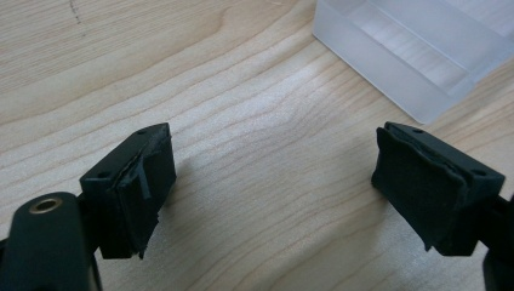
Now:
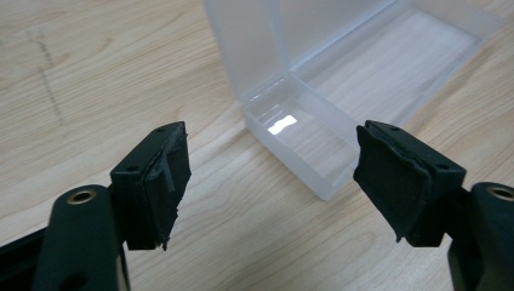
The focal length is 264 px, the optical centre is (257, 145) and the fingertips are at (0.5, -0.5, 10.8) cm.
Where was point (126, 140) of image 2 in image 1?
[158, 43]
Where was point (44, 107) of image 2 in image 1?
[57, 2]
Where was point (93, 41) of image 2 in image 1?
out of view
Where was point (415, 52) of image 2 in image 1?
out of view
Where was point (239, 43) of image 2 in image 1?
out of view
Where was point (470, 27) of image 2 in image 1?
out of view
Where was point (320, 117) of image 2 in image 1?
[409, 26]
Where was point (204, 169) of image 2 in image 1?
[260, 79]
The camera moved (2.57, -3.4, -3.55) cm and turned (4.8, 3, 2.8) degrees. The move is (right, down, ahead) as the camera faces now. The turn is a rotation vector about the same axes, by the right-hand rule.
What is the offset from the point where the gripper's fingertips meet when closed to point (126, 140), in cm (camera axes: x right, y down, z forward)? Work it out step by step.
Same point in image 1: (158, 43)
Lens distortion: small
With the camera's turn undone = (158, 43) rotated by (-4.8, -3, -2.8) degrees = (141, 71)
Shift in y = 71 - 140 = -69 px
Pixels from centre = 71 - 145 = -74 px
Depth = (focal length * move down - pixels from centre * move ahead) / shift = (264 * (-3.4) - (-74) * (-3.55)) / (-69) = (-897.6 - 262.7) / (-69) = -1160.3 / (-69) = 16.8 cm
Right of the camera = (x - centre x) * depth / focal length = (126 - 257) * 16.8 / 264 = -8.3 cm
Down from the camera = (y - centre y) * depth / focal length = (140 - 145) * 16.8 / 264 = -0.3 cm
Offset = (right, down, depth) - fingertips = (-8.3, -0.3, 16.8) - (0.5, -0.5, 10.8) = (-8.8, 0.2, 6.0) cm
Is that point where the fingertips would close? no
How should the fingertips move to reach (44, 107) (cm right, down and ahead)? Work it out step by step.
Same point in image 1: (57, 2)
Lens distortion: small
With the camera's turn undone = (57, 2) rotated by (-4.8, -3, -2.8) degrees = (37, 34)
Shift in y = 34 - 107 = -73 px
Pixels from centre = 34 - 145 = -111 px
Depth = (focal length * move down - pixels from centre * move ahead) / shift = (264 * (-3.4) - (-111) * (-3.55)) / (-73) = (-897.6 - 394.05) / (-73) = -1291.65 / (-73) = 17.7 cm
Right of the camera = (x - centre x) * depth / focal length = (44 - 257) * 17.7 / 264 = -14.3 cm
Down from the camera = (y - centre y) * depth / focal length = (107 - 145) * 17.7 / 264 = -2.5 cm
Offset = (right, down, depth) - fingertips = (-14.3, -2.5, 17.7) - (0.5, -0.5, 10.8) = (-14.8, -2.0, 6.9) cm
Is that point where the fingertips would close? no
